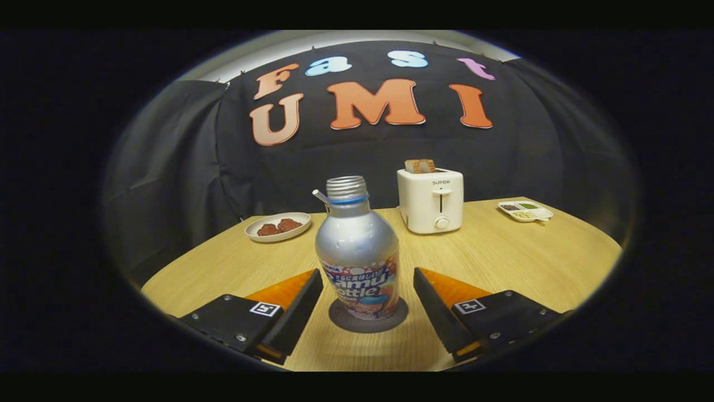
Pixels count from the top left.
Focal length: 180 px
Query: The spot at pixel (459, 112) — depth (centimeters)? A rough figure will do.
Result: 61 centimeters.
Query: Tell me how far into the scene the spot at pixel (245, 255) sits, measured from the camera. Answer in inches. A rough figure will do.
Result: 16 inches.
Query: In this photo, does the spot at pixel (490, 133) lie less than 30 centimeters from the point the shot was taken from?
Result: No.
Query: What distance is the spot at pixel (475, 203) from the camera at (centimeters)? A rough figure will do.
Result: 61 centimeters.
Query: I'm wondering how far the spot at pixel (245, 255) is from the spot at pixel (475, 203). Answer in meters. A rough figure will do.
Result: 0.81 meters.
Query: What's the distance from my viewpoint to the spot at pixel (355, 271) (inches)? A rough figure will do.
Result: 6 inches.
